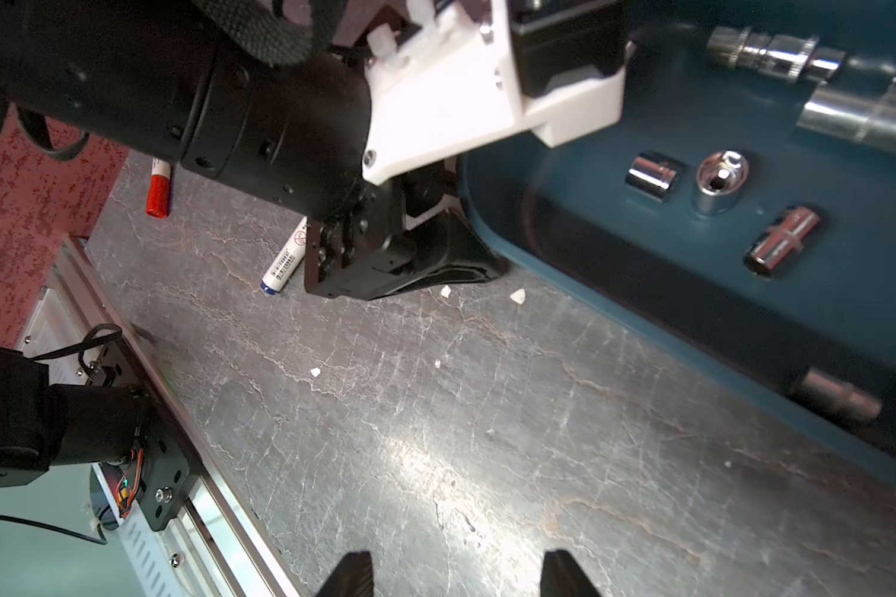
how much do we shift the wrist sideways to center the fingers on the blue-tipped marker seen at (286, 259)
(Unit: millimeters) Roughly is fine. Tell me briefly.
Probably 129 mm left.

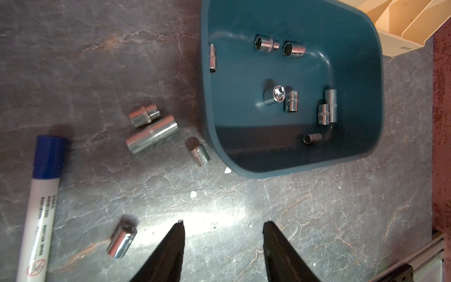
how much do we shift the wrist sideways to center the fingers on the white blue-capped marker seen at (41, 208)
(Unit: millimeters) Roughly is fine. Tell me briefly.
Probably 139 mm left.

